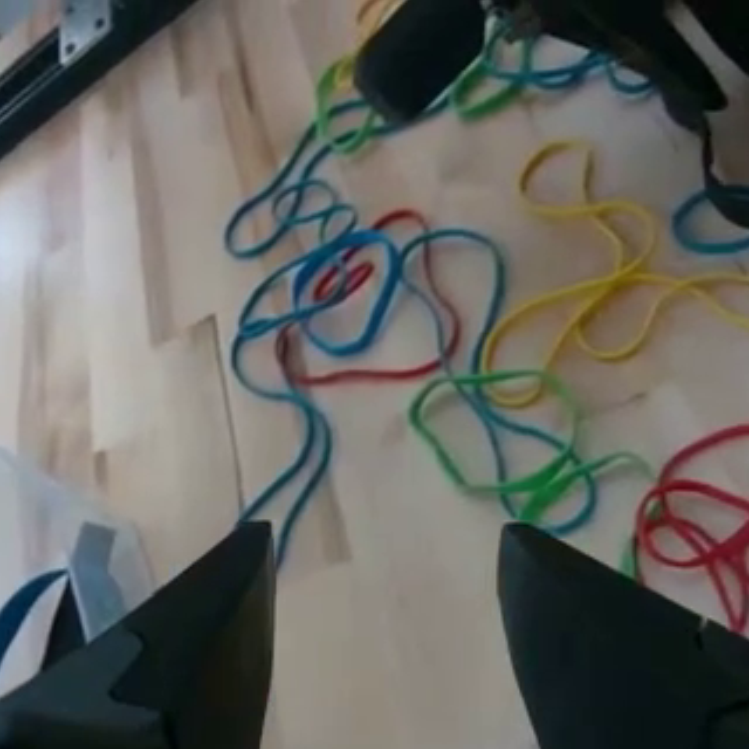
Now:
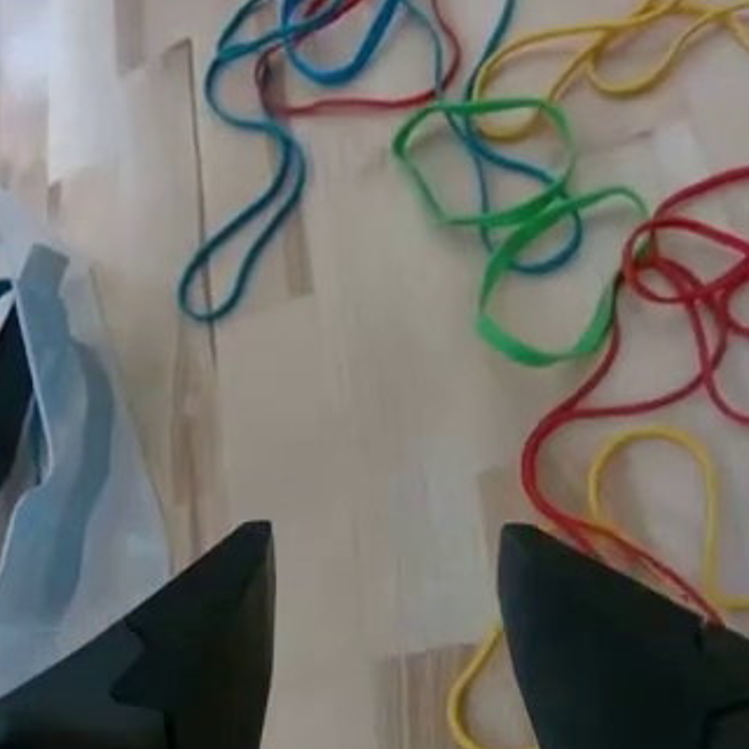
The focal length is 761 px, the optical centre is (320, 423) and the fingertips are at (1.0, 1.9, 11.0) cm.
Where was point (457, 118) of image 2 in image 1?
[468, 388]
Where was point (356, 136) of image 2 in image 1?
[373, 405]
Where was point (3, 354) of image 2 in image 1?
[61, 636]
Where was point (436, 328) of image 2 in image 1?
[471, 594]
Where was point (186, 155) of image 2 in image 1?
[219, 425]
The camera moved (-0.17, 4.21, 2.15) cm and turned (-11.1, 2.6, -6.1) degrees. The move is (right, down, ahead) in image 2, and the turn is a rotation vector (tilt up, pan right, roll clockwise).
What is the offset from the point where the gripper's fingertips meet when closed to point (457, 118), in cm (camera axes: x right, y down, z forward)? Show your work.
Match in image 1: (468, 388)
Lens distortion: small
Corrected for the turn = (468, 388) rotated by (11.1, -2.6, 6.1) degrees = (447, 253)
Shift in y = 253 − 118 = 135 px
Pixels from centre = 253 − 423 = -170 px
Depth = (focal length × move down − pixels from centre × move ahead) / shift = (761 × 4.21 − (-170) × 2.15) / 135 = (3203.81 − (-365.5)) / 135 = 3569.31 / 135 = 26.4 cm
Right of the camera = (x − centre x) × depth / focal length = (457 − 320) × 26.4 / 761 = 4.8 cm
Down from the camera = (y − centre y) × depth / focal length = (118 − 423) × 26.4 / 761 = -10.6 cm
Offset = (right, down, depth) − fingertips = (4.8, -10.6, 26.4) − (1.0, 1.9, 11.0) = (3.8, -12.5, 15.4) cm
Would closing now pinch that exact spot? no
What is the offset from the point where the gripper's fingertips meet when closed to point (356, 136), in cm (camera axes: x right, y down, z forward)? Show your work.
Match in image 1: (373, 405)
Lens distortion: small
Corrected for the turn = (373, 405) rotated by (11.1, -2.6, 6.1) degrees = (349, 259)
Shift in y = 259 − 136 = 123 px
Pixels from centre = 259 − 423 = -164 px
Depth = (focal length × move down − pixels from centre × move ahead) / shift = (761 × 4.21 − (-164) × 2.15) / 123 = (3203.81 − (-352.6)) / 123 = 3556.41 / 123 = 28.9 cm
Right of the camera = (x − centre x) × depth / focal length = (356 − 320) × 28.9 / 761 = 1.4 cm
Down from the camera = (y − centre y) × depth / focal length = (136 − 423) × 28.9 / 761 = -10.9 cm
Offset = (right, down, depth) − fingertips = (1.4, -10.9, 28.9) − (1.0, 1.9, 11.0) = (0.4, -12.8, 17.9) cm
Would closing now pinch that exact spot? no
